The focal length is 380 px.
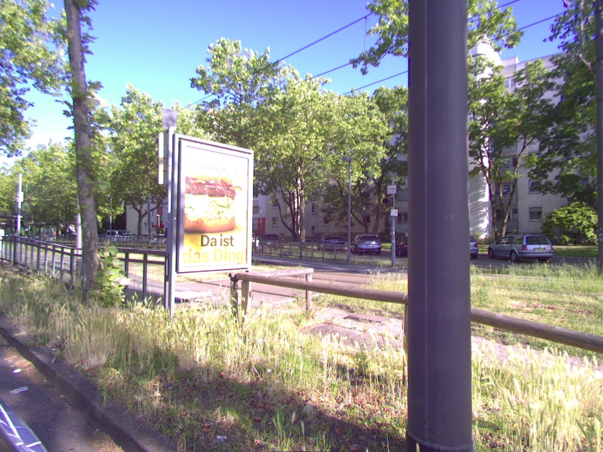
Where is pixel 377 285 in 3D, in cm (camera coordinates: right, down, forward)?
(186, 142, 925)

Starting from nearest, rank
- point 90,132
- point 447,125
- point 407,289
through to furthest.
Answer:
1. point 447,125
2. point 90,132
3. point 407,289

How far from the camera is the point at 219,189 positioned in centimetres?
585

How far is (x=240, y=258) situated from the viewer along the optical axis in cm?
609

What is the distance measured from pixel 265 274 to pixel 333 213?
40770 millimetres

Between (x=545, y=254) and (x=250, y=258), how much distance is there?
18.2 metres

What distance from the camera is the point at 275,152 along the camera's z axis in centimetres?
2707

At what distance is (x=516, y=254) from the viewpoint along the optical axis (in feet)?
64.4

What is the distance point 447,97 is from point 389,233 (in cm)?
4404

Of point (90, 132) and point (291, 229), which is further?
point (291, 229)

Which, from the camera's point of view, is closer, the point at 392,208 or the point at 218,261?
the point at 218,261

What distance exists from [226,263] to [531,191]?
45.2 metres

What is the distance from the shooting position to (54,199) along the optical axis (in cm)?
5535

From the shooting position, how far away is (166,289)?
352 inches

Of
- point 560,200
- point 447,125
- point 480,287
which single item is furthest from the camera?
point 560,200

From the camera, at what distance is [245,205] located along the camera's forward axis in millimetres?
6209

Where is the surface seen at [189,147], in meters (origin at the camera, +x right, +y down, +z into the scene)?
(-1.63, -1.11, 5.46)

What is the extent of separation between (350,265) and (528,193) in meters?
30.8

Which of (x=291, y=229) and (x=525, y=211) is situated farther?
(x=291, y=229)

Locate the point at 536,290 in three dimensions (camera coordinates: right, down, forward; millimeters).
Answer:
(5481, 1481, 8807)

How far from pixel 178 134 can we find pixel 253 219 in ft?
6.07

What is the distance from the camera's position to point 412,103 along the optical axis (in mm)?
2074

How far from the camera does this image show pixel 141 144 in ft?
100
